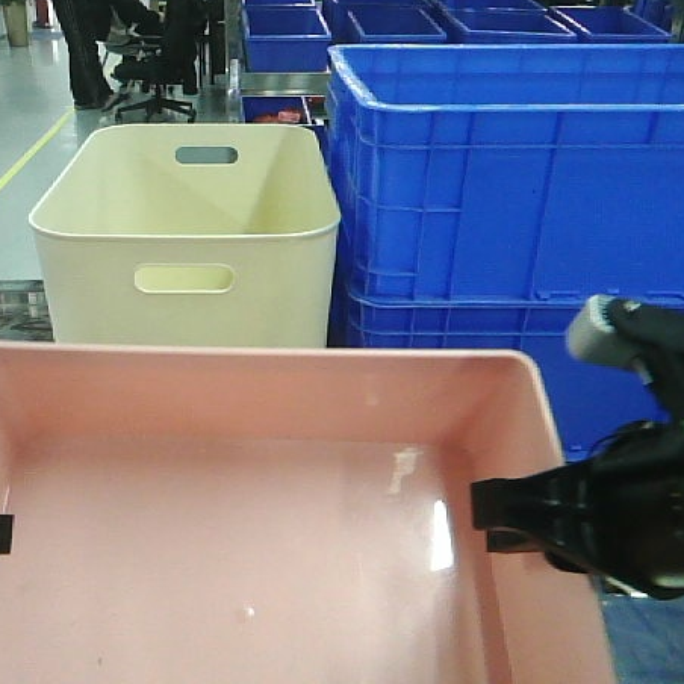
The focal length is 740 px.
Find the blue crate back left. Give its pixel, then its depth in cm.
(283, 41), 304.0 cm
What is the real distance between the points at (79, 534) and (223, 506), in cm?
9.0
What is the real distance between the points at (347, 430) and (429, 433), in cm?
5.3
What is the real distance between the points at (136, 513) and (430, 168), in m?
0.330
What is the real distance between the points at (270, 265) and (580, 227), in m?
0.250
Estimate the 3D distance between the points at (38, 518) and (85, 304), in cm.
18.5
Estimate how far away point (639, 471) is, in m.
0.315
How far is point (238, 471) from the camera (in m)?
0.486
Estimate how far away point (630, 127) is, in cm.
55.6
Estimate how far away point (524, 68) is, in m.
0.828
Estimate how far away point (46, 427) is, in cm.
48.8
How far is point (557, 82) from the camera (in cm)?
83.0
